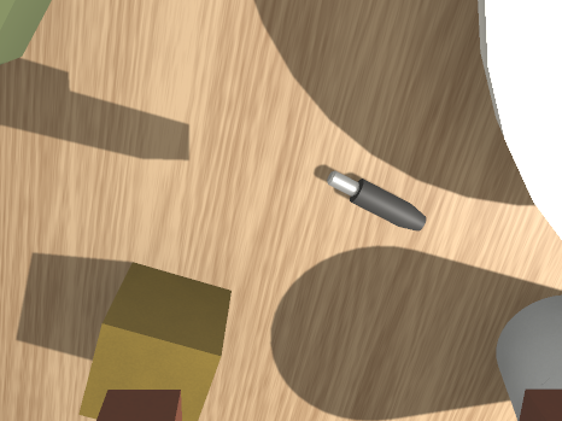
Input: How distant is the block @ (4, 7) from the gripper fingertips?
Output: About 14cm
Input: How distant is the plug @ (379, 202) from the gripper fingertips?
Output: About 10cm
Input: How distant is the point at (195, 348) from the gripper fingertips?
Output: About 9cm
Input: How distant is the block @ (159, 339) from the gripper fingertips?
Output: About 9cm
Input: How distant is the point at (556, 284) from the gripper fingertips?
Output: About 15cm
